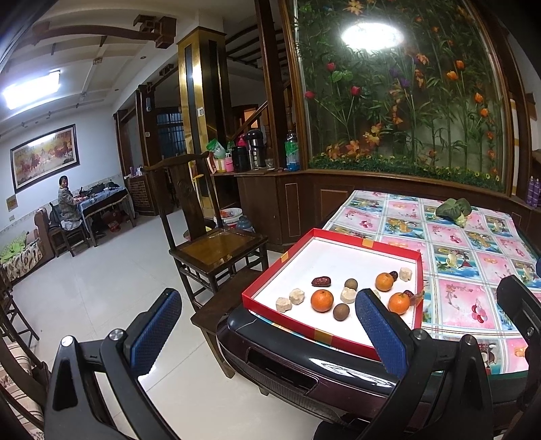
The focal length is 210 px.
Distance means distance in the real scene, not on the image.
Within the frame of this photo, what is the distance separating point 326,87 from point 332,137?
433 millimetres

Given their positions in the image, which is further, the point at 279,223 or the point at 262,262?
the point at 279,223

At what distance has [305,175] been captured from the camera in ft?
5.394

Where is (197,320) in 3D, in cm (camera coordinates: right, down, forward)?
(-24.9, 32.1, 65.2)

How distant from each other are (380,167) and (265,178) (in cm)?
93.2

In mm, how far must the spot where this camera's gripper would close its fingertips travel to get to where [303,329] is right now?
159

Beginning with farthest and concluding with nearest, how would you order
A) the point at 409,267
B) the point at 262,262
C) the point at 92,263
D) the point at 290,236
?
the point at 92,263 → the point at 290,236 → the point at 262,262 → the point at 409,267

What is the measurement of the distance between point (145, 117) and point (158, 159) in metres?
0.825

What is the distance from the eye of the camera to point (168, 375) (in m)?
0.831

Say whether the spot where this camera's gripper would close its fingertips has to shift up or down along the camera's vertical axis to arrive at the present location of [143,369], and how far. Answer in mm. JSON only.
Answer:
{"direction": "down", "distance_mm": 21}

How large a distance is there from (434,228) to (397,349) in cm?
62.6

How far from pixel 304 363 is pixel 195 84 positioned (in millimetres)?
2469

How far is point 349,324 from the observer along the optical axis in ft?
0.849

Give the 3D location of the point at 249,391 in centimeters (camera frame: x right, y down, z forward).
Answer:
(-9.0, 77.2, 76.9)

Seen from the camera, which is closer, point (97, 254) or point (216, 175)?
point (216, 175)

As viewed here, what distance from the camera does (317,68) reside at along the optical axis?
4.185 ft

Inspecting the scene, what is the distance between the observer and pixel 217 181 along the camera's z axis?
2186 millimetres

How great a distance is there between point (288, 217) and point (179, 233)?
163.3 centimetres

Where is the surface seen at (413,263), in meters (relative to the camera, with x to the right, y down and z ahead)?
(0.308, 0.073, 0.361)

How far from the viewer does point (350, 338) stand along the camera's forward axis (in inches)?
9.32

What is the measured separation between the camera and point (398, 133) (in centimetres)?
118.5

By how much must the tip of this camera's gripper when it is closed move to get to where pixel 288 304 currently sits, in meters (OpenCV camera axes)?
(0.030, 0.076, 0.163)

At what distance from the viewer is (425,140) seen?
109.3cm

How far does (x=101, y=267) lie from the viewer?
1.953 m

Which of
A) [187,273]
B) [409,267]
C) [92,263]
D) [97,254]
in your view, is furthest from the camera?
[97,254]

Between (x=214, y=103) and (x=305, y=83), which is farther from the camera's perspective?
(x=214, y=103)

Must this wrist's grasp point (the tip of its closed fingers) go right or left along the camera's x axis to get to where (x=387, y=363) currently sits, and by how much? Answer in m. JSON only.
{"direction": "right", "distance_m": 0.051}
